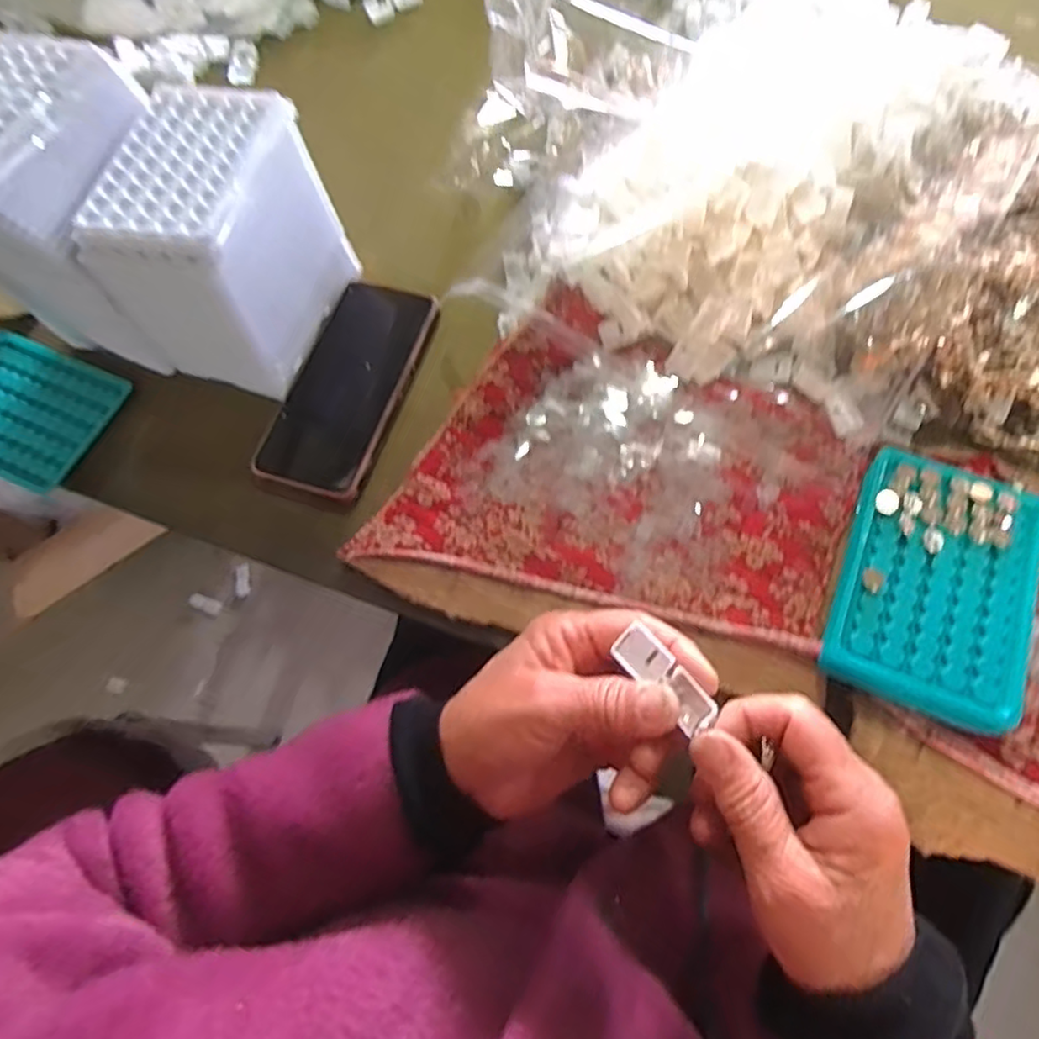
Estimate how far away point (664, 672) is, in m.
0.288
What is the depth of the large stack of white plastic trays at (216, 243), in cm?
43.2
